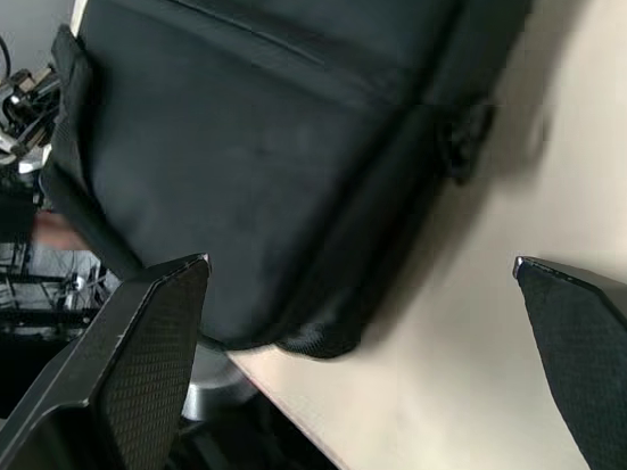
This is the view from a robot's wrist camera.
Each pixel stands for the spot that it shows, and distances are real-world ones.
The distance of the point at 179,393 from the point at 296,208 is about six centimetres.
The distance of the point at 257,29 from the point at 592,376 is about thirteen centimetres.
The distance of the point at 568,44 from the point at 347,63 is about six centimetres.
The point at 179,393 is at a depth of eight centimetres.
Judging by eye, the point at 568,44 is twelve centimetres from the camera.
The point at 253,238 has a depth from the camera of thirteen centimetres.
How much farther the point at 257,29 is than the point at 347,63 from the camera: two centimetres.
